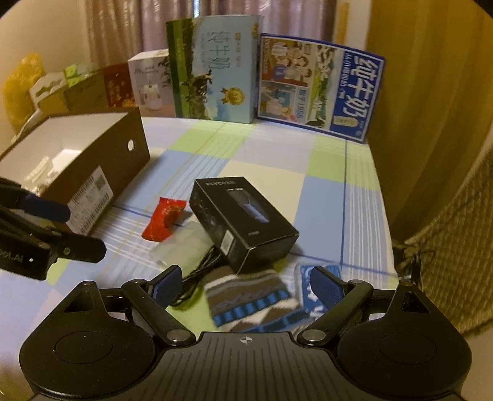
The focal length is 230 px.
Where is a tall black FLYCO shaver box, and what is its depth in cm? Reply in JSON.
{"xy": [254, 236], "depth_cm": 23.8}
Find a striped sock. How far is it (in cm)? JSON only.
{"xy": [255, 302], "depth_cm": 21.9}
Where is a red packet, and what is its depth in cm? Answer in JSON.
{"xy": [158, 230], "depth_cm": 29.7}
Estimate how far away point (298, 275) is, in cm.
24.8
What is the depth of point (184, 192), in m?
0.37
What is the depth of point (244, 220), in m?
0.26
